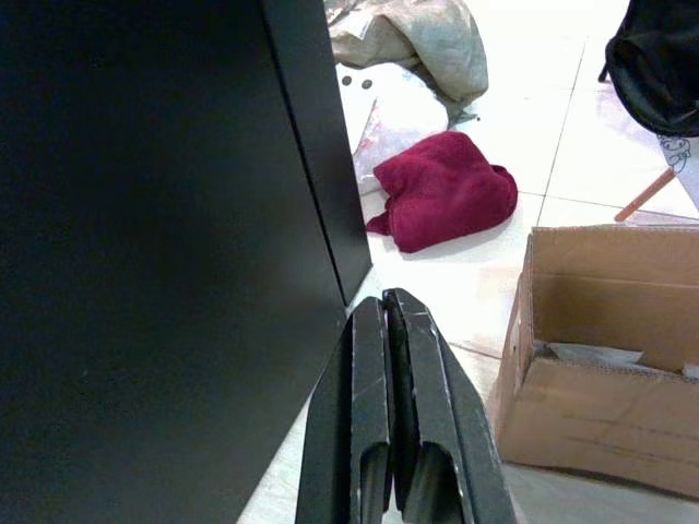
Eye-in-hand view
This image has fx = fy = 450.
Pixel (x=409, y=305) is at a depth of 9.4 cm.
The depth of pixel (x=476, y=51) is 118.5 cm.
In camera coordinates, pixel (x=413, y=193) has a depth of 102.1 cm.
